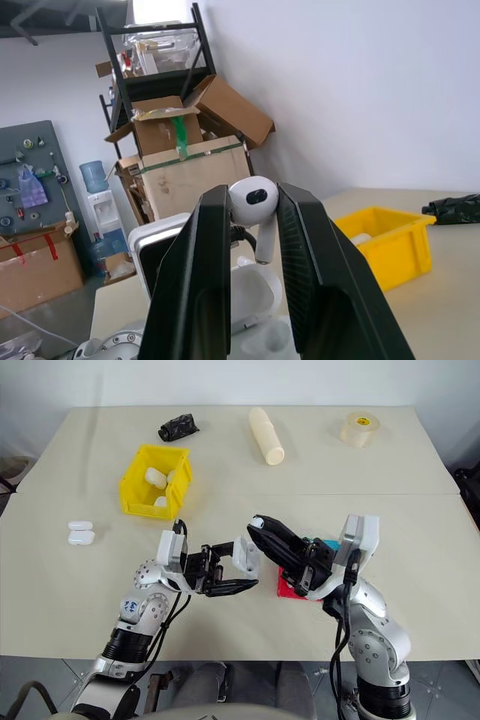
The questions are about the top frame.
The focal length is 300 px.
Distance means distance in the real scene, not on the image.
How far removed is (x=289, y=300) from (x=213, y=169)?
101.4 cm

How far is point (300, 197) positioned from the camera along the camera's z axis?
0.275ft

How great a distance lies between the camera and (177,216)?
183mm

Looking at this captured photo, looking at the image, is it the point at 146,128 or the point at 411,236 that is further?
the point at 146,128

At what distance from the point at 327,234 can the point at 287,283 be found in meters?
0.020

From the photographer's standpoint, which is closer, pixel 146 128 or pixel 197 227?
pixel 197 227

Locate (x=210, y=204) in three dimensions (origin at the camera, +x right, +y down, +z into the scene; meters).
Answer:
(-0.006, 0.007, 0.076)

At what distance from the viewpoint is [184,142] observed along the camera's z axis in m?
1.053

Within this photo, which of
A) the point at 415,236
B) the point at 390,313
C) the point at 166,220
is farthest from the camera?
the point at 415,236

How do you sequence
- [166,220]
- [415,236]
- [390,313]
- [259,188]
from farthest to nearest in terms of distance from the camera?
1. [415,236]
2. [166,220]
3. [259,188]
4. [390,313]

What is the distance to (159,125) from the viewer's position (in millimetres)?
1039

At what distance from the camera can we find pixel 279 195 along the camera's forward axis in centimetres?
9.6

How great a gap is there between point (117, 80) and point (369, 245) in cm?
115.2

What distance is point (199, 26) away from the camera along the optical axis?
1.400 meters

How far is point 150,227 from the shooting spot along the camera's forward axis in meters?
0.178

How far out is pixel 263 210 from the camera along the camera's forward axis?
0.313 ft

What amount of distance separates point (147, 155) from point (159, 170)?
6.4cm

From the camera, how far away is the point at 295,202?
78mm

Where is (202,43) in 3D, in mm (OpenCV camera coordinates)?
(-155, -653, 1417)

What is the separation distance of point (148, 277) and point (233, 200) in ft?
0.333

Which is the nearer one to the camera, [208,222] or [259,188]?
[208,222]

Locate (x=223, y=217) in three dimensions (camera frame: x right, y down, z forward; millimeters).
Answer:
(-3, 9, 72)

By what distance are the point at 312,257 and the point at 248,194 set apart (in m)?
0.038
